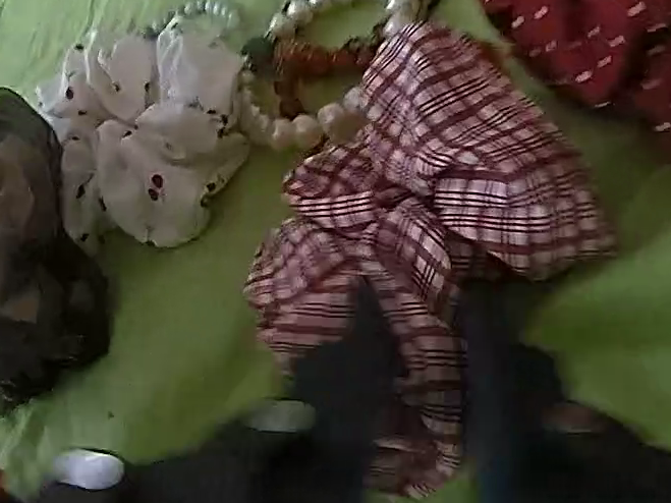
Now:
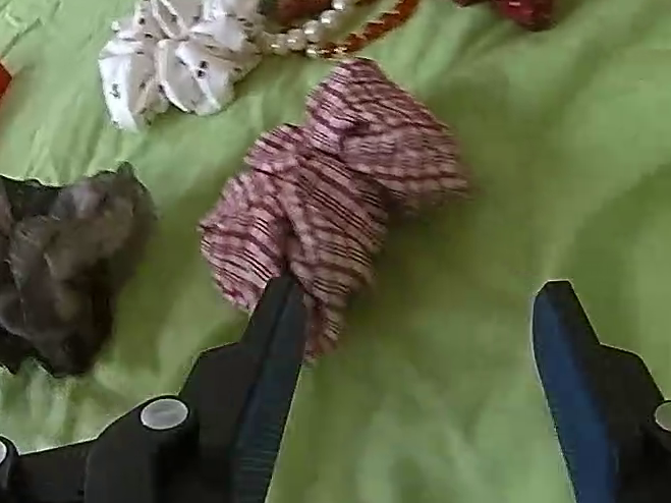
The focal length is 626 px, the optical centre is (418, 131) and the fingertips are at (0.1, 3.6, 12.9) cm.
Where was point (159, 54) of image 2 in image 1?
[98, 145]
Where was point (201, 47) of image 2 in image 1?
[153, 147]
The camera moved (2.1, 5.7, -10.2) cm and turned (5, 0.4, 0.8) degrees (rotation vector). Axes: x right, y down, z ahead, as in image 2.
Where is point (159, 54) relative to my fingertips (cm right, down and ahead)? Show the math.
Same point in image 1: (98, 145)
Lens distortion: significant, but it mostly cancels in the depth
Corrected for the turn = (98, 145) rotated by (-5, -0.4, -0.8) degrees = (91, 205)
Parallax in y = 205 - 54 = 151 px
Pixels from centre = 205 - 131 = 74 px
Depth = (focal length · move down - pixels from centre · move ahead) / parallax = (626 · 5.7 - 74 · (-10.2)) / 151 = (3568.2 - (-754.8)) / 151 = 4323 / 151 = 28.6 cm
Right of the camera ≈ -12.7 cm
Down from the camera ≈ -3.8 cm
Offset = (right, down, depth) - fingertips = (-12.7, -3.8, 28.6) - (0.1, 3.6, 12.9) = (-12.8, -7.4, 15.7) cm
Would the fingertips close on that exact spot? no
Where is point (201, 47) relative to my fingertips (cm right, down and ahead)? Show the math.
Same point in image 1: (153, 147)
Lens distortion: significant, but it mostly cancels in the depth
Corrected for the turn = (153, 147) rotated by (-5, -0.4, -0.8) degrees = (147, 206)
Parallax in y = 206 - 47 = 159 px
Pixels from centre = 206 - 131 = 75 px
Depth = (focal length · move down - pixels from centre · move ahead) / parallax = (626 · 5.7 - 75 · (-10.2)) / 159 = (3568.2 - (-765)) / 159 = 4333.2 / 159 = 27.3 cm
Right of the camera ≈ -10.0 cm
Down from the camera ≈ -3.8 cm
Offset = (right, down, depth) - fingertips = (-10.0, -3.8, 27.3) - (0.1, 3.6, 12.9) = (-10.1, -7.4, 14.4) cm
Would the fingertips close on that exact spot? no
